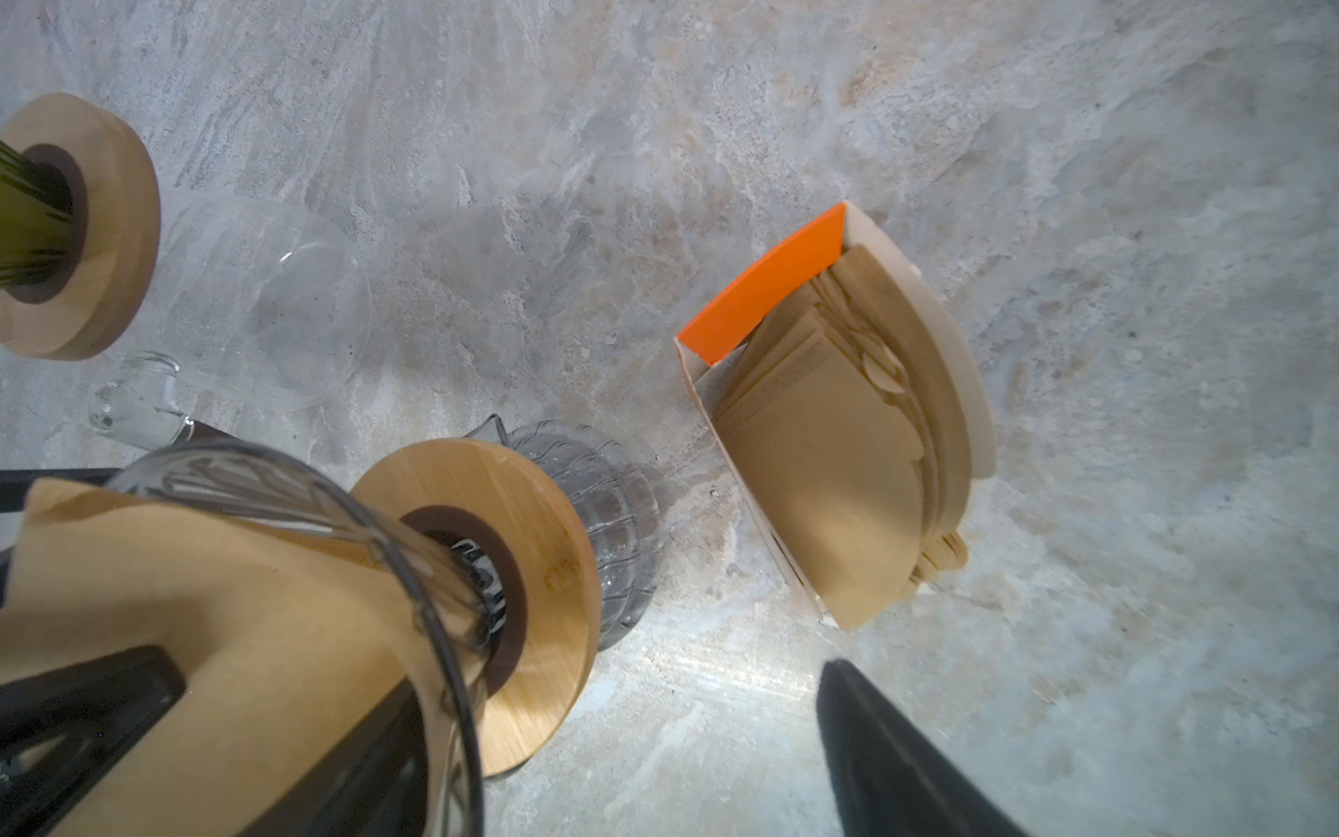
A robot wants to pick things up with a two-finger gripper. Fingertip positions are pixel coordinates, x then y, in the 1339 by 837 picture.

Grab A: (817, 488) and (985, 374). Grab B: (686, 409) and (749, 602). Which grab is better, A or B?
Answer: A

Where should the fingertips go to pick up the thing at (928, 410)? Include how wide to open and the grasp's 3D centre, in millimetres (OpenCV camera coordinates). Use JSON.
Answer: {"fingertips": [[695, 439], [946, 301]], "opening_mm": 85, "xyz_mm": [57, -13, 148]}

